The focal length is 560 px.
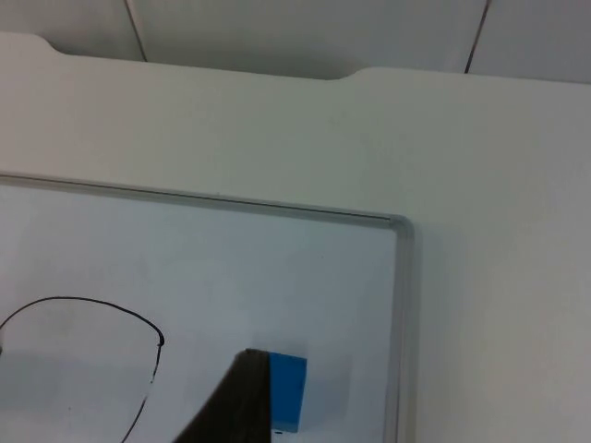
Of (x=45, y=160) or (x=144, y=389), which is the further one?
(x=45, y=160)

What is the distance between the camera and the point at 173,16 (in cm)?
64.6

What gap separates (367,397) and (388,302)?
8.8 cm

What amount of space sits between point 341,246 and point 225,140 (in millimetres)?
183

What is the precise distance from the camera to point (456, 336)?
1.632 feet

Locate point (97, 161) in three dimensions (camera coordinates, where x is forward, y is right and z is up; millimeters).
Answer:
(608, -212, 82)

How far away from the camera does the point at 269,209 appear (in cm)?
56.6

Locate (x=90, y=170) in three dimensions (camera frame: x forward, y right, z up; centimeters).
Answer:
(60.2, -21.7, 7.1)

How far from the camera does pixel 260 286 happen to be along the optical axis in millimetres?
523

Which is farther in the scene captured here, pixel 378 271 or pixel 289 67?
pixel 289 67

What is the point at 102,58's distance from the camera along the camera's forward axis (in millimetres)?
687

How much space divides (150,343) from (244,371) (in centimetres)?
41.7

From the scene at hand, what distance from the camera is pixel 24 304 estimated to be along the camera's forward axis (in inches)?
20.59

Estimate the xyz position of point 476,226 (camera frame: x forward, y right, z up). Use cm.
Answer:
(55.3, 17.7, 1.1)

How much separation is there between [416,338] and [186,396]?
20.4cm

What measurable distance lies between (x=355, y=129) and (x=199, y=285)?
245 mm

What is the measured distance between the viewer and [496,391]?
1.552 feet

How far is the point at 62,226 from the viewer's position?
56.4 centimetres

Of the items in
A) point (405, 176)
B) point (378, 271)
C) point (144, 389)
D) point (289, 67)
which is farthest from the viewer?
point (289, 67)

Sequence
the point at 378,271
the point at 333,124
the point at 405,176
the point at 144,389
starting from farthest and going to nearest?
1. the point at 333,124
2. the point at 405,176
3. the point at 378,271
4. the point at 144,389

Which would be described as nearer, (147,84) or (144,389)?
(144,389)

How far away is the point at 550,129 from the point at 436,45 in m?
0.153

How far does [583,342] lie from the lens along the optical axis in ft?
1.612
